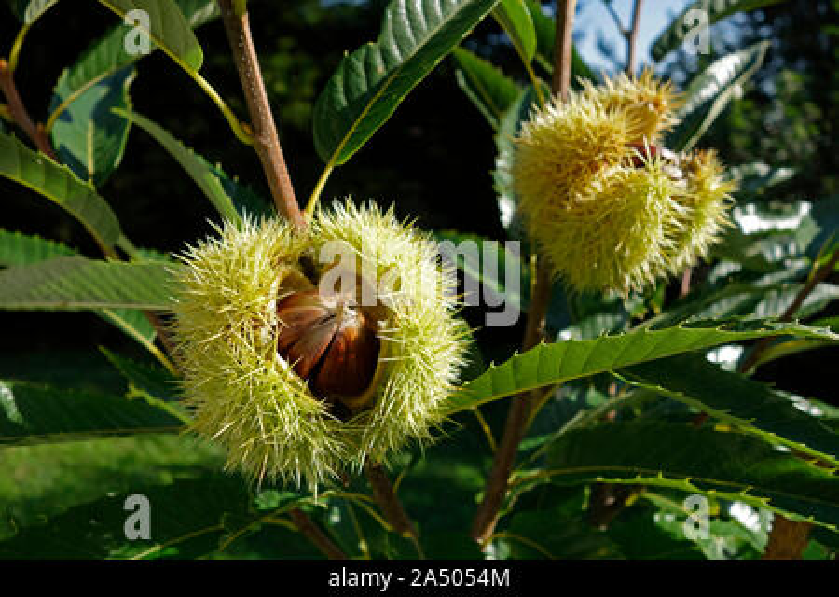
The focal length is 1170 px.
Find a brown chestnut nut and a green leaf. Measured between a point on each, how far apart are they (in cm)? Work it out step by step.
Brown chestnut nut: pixel (330, 344), depth: about 30.8 cm
Green leaf: pixel (198, 170), depth: about 35.1 cm
Offset across the image: about 6.6 cm
Depth offset = 35.1 - 30.8 = 4.3 cm
Distance = sqrt(offset across the image^2 + depth offset^2) = sqrt(6.6^2 + 4.3^2) = 7.9 cm
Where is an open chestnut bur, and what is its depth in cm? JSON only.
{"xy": [316, 340], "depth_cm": 30.4}
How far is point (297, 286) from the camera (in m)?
0.319
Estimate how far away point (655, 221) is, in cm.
36.2
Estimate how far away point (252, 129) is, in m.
0.329
